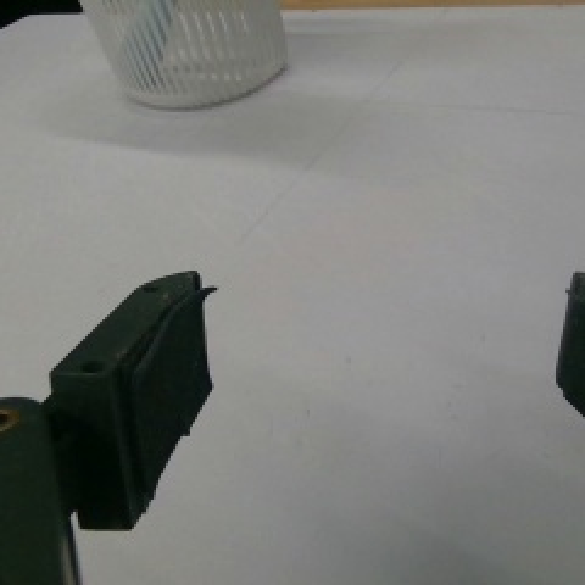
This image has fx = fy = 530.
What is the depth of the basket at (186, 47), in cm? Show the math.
True size ~ 11.6 cm
Edges: (106, 54), (286, 54)
Apparent size = 286 - 106 = 180 px
Distance from the camera = focal length * true size / apparent size = 530 * 11.6 / 180 = 34.2 cm
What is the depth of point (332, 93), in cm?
32.5
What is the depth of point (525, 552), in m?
0.130
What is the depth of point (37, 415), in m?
0.065
